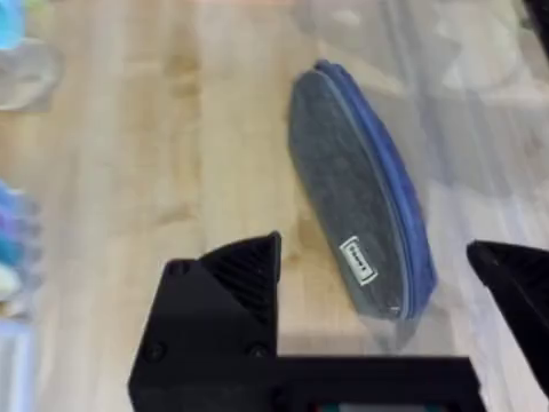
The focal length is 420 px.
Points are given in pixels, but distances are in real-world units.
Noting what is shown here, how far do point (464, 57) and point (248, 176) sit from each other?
0.875 feet

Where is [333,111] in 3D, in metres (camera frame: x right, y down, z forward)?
(0.047, -0.075, 0.331)

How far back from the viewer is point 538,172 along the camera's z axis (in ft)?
1.289

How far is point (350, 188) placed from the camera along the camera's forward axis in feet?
1.043

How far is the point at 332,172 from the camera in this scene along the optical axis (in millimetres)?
336

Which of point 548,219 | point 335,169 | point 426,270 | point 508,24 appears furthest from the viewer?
point 508,24

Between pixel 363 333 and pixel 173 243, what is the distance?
0.191 metres

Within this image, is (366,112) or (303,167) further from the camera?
(303,167)

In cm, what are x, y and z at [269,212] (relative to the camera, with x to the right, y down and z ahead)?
(-0.5, 0.6, 39.9)

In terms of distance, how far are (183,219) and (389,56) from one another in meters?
0.280

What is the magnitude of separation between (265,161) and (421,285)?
0.637ft

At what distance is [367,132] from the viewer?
31.1cm

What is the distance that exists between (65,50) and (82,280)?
0.274 m

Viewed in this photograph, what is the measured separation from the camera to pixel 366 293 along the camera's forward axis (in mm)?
321

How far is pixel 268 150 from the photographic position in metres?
0.422

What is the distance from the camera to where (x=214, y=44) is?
1.560 feet

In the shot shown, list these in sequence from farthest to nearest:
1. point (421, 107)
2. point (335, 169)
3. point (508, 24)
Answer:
point (508, 24)
point (421, 107)
point (335, 169)

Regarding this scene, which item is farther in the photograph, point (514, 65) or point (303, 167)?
point (514, 65)

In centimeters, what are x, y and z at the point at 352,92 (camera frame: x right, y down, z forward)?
(6.2, -9.0, 32.9)

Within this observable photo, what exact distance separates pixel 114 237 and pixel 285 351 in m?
0.194

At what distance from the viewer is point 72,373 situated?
364 millimetres

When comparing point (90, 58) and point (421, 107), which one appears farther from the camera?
point (90, 58)

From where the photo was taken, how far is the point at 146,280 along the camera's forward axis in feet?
1.264
